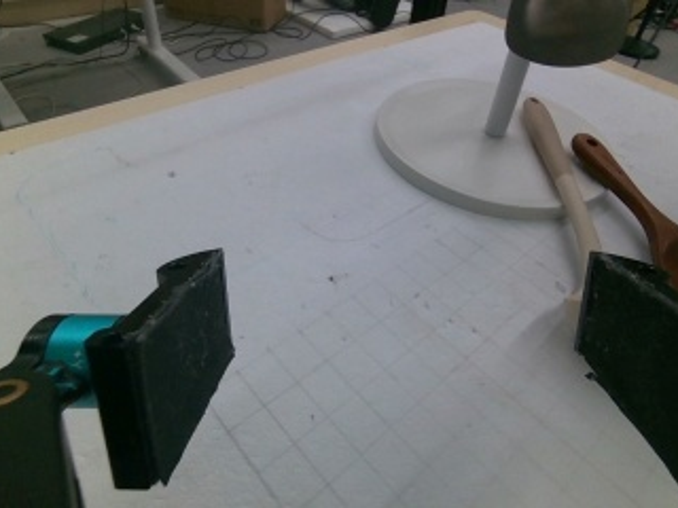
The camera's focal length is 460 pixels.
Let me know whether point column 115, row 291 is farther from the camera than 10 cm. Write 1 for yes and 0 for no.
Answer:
1
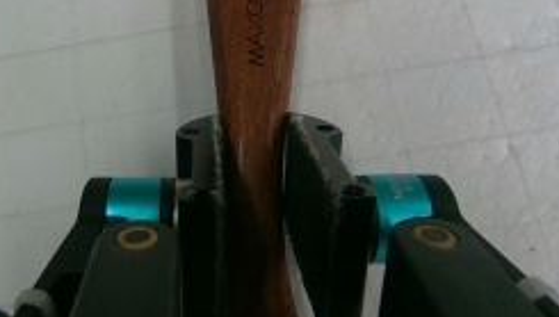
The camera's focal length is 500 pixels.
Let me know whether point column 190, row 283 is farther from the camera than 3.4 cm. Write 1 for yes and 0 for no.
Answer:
1
